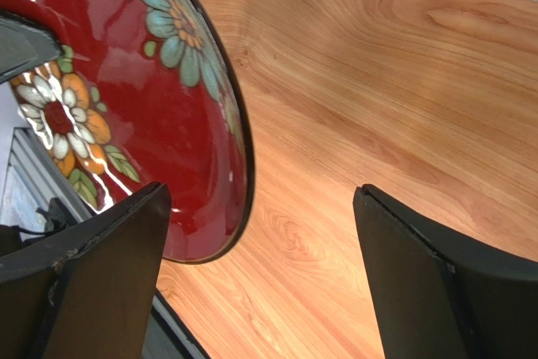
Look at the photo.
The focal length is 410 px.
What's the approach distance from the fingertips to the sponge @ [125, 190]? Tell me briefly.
I don't see the sponge anywhere in the frame.
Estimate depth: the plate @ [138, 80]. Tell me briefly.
6.7 inches, roughly.
